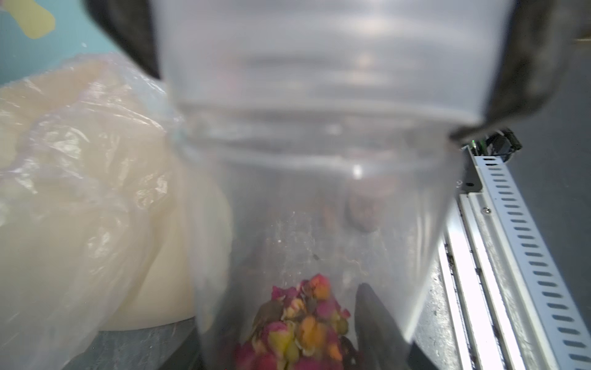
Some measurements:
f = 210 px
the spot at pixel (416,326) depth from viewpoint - 239 mm
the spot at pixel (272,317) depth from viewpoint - 78 mm
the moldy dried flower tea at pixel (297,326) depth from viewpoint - 70 mm
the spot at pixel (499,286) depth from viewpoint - 209 mm
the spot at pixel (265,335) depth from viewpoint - 69 mm
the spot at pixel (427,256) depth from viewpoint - 272 mm
